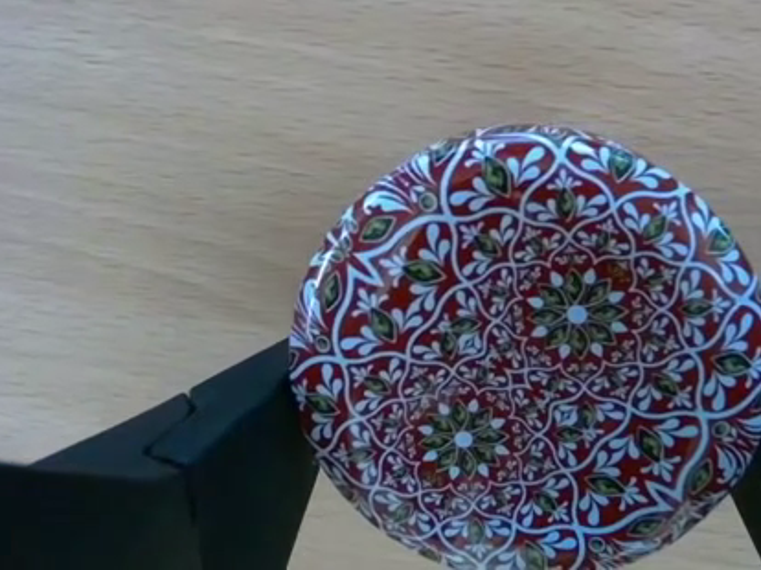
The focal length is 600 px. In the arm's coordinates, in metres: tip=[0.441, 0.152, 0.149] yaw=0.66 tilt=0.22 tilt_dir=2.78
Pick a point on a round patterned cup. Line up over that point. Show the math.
Round patterned cup: pixel (535, 341)
Going straight down, the gripper lands at: (512, 348)
Offset right in the image: about 0.003 m
Offset up in the image: about 0.014 m
Image right, in the arm's axes = (cos(yaw), sin(yaw)) = (cos(0.66), sin(0.66)) = (0.790, 0.613)
Image up, in the arm's axes = (-sin(yaw), cos(yaw)) = (-0.613, 0.790)
Move = offset right * image right + offset up * image up = 0.003 * (0.790, 0.613) + 0.014 * (-0.613, 0.790) = (-0.006, 0.013) m
New position = tip + move = (0.441, 0.152) + (-0.006, 0.013) = (0.435, 0.165) m
Distance to move = sqrt((-0.006)^2 + 0.013^2) = 0.014 m
Lined up already (within 0.02 m)? 0.014 < 0.02, so yes
